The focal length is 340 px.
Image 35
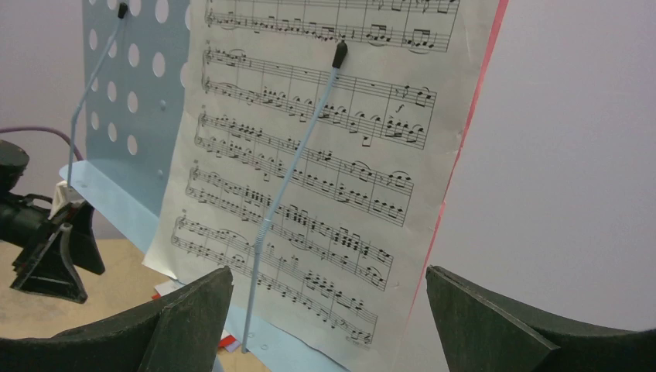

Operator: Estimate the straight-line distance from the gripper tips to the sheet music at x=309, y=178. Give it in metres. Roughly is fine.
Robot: Roughly 0.07 metres.
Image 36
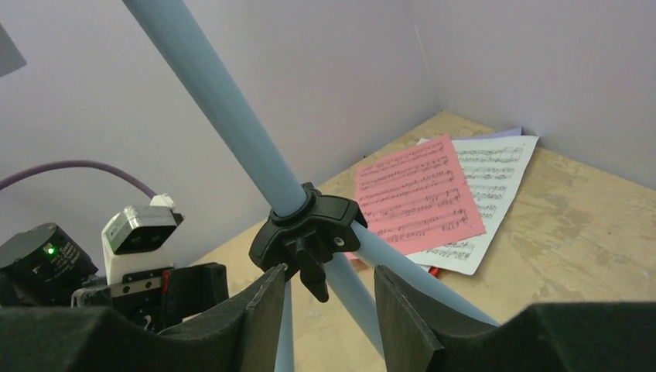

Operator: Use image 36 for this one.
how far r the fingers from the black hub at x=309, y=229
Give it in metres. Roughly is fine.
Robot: Roughly 0.03 metres.
